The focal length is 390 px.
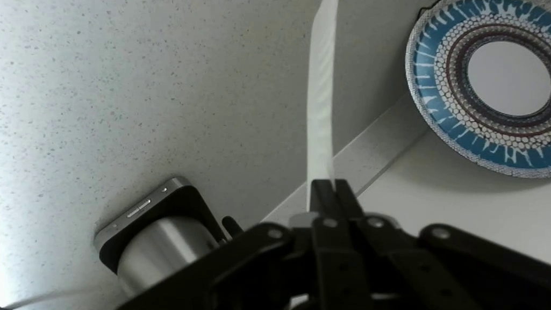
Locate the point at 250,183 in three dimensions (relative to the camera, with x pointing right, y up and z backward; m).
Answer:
(-0.048, -0.055, -0.752)

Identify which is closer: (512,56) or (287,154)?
(287,154)

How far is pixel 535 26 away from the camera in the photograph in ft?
2.807

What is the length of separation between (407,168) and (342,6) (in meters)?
0.376

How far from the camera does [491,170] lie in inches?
30.00

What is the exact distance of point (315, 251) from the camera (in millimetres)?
107

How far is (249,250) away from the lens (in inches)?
4.34

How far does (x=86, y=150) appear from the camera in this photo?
50.1cm

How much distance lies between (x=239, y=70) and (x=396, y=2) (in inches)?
14.38

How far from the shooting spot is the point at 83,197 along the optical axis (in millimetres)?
530

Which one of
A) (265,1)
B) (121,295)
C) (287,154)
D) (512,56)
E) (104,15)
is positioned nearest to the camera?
(104,15)

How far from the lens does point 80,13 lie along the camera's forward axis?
0.420 m

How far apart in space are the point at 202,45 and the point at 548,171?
2.207ft

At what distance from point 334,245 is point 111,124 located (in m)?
0.460

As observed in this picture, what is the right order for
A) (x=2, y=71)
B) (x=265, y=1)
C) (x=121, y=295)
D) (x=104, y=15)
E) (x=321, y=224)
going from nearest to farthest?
(x=321, y=224), (x=2, y=71), (x=104, y=15), (x=265, y=1), (x=121, y=295)

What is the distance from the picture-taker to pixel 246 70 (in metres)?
0.610

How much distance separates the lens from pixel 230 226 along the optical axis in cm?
60.3

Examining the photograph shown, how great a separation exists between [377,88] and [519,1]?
0.341m

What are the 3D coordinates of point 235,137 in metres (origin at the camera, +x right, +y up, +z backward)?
(-0.069, 0.030, -0.665)

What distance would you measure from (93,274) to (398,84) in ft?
2.424

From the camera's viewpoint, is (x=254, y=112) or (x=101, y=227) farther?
(x=254, y=112)

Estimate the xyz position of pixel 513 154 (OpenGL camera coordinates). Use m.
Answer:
(0.452, 0.000, -0.775)

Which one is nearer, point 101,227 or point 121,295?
point 101,227
